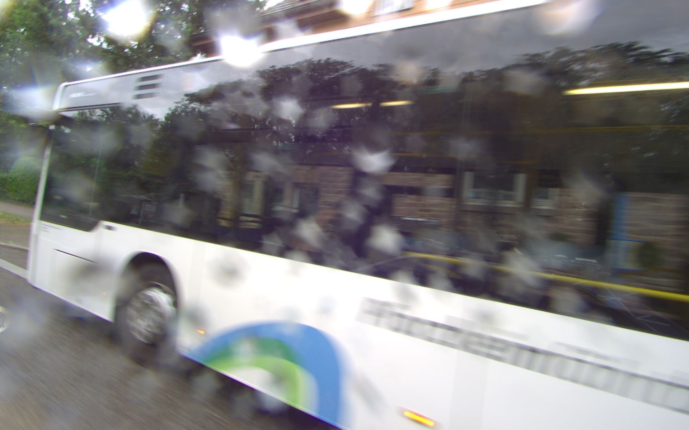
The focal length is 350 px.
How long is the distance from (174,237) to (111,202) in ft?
4.04

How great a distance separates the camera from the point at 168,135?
404cm

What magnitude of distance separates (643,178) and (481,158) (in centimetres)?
155

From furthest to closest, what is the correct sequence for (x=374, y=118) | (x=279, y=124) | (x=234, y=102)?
(x=279, y=124) > (x=234, y=102) > (x=374, y=118)

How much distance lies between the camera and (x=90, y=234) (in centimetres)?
368

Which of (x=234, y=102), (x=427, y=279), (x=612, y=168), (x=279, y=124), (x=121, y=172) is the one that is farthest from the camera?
(x=279, y=124)

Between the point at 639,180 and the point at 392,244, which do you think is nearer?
the point at 392,244

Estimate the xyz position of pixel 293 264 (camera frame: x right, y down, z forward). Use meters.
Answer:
(-0.67, 0.48, 4.47)

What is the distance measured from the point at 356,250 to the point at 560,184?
2742mm

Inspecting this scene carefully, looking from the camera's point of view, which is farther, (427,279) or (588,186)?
(588,186)

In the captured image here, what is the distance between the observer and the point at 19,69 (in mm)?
8688

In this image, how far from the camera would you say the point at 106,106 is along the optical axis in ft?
12.2

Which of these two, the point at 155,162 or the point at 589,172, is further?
the point at 155,162

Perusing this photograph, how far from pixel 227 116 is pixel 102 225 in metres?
1.91

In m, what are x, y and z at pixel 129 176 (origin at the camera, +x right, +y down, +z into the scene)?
(-2.19, -0.47, 3.57)

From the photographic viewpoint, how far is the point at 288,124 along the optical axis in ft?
15.7

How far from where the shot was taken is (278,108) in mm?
2779

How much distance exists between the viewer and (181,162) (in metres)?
4.19

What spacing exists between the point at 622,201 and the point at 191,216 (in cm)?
418

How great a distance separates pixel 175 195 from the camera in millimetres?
3373

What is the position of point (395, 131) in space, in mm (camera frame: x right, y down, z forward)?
(302, -550, 2168)

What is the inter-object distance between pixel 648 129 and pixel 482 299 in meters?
2.25

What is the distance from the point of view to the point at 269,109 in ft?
9.69
